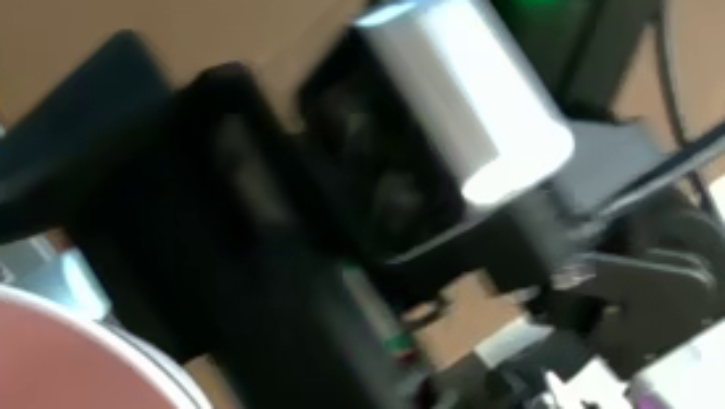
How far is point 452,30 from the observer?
0.151 m

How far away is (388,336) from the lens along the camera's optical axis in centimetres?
19.6

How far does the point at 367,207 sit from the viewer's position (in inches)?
7.26

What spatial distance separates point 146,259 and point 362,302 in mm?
58

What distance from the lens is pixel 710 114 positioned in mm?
941

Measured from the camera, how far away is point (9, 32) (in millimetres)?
947

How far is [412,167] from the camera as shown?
6.64 inches

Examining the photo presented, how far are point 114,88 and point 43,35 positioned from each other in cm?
83.9

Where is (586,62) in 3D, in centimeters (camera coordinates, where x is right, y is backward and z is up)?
(6.3, -25.5, 4.0)

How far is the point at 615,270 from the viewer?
0.896 ft

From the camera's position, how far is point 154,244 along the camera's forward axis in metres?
0.211

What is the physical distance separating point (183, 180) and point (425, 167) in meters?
0.070

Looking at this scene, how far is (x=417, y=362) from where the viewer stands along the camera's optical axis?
19.9 centimetres

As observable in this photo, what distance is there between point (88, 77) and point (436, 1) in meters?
0.078

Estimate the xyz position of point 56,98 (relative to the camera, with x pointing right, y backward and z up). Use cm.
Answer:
(-6.6, -18.0, 2.3)

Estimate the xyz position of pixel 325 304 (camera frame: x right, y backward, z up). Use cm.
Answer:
(-0.9, -18.9, -2.2)

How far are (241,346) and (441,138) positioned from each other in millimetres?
78
